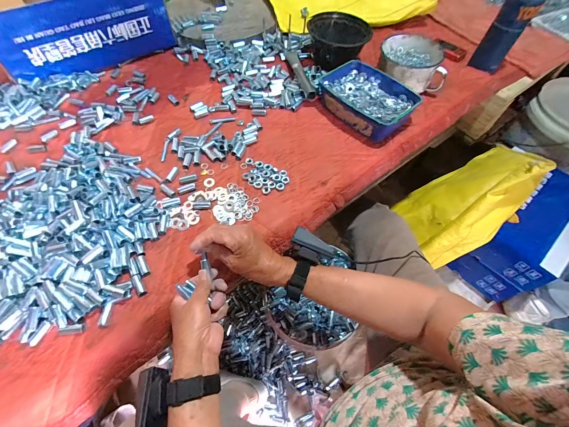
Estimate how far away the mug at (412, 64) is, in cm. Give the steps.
Opposite edges: (377, 67), (444, 67)
Real size: about 17.0 cm
Size in the image = 444 - 377 = 67 px
Focal length: about 270 px
Distance from the camera = focal length * real size / size in the image = 270 * 17.0 / 67 = 68.5 cm
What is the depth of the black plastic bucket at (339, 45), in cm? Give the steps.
Opposite edges: (308, 33), (373, 33)
Real size: about 17.0 cm
Size in the image = 373 - 308 = 65 px
Distance from the camera = focal length * real size / size in the image = 270 * 17.0 / 65 = 70.6 cm
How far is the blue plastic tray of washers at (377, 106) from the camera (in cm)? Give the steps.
Opposite edges: (327, 72), (404, 124)
Real size: about 21.6 cm
Size in the image = sqrt((404 - 327)^2 + (124 - 72)^2) = 93 px
Distance from the camera = focal length * real size / size in the image = 270 * 21.6 / 93 = 62.7 cm
